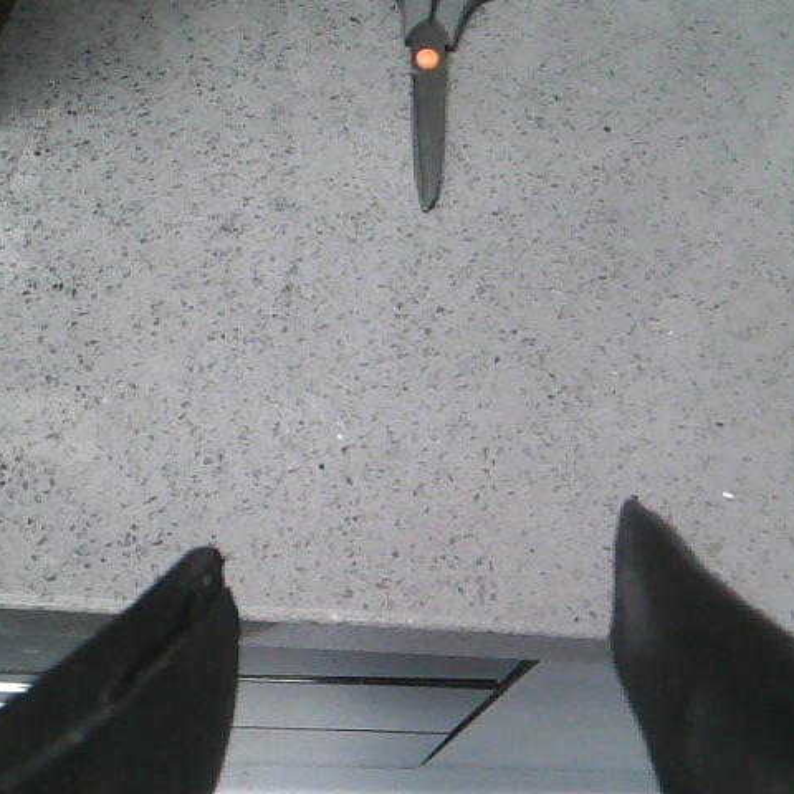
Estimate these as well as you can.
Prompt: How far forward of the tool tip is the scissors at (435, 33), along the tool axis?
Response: ~0.295m

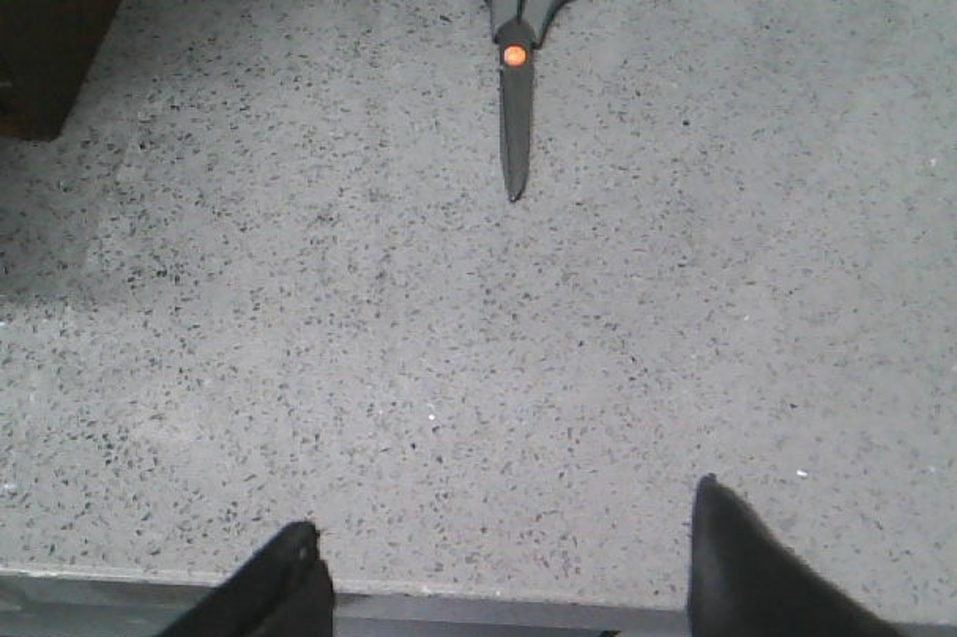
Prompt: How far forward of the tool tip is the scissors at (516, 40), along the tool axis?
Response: ~0.290m

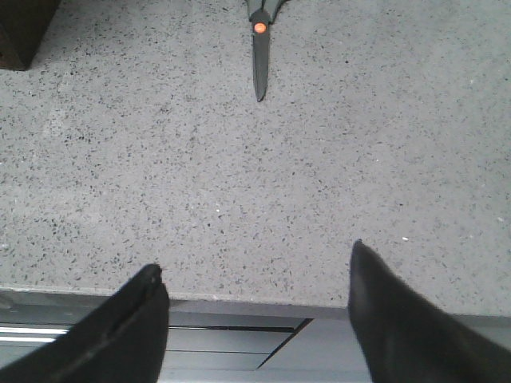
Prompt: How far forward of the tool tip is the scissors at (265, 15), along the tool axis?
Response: ~0.295m

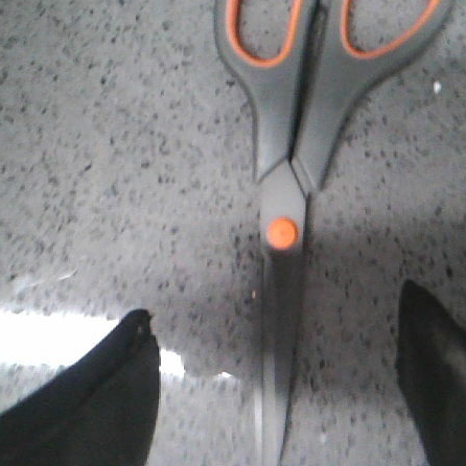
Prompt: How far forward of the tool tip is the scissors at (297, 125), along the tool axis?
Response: ~0.074m

